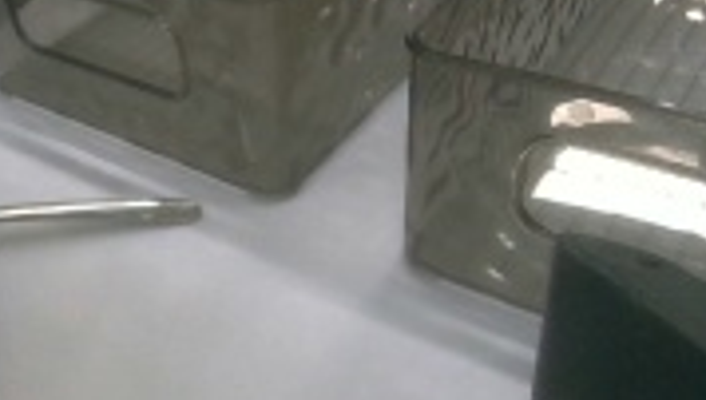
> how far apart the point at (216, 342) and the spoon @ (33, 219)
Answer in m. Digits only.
0.086
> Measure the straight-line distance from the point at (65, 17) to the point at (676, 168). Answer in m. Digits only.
0.216
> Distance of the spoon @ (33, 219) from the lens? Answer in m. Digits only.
0.283
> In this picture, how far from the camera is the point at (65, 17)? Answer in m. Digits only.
0.313
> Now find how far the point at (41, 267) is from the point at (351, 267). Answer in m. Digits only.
0.100
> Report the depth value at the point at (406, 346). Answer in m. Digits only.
0.248
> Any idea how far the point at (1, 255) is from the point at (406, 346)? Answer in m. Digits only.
0.135
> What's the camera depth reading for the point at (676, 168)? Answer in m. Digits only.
0.206
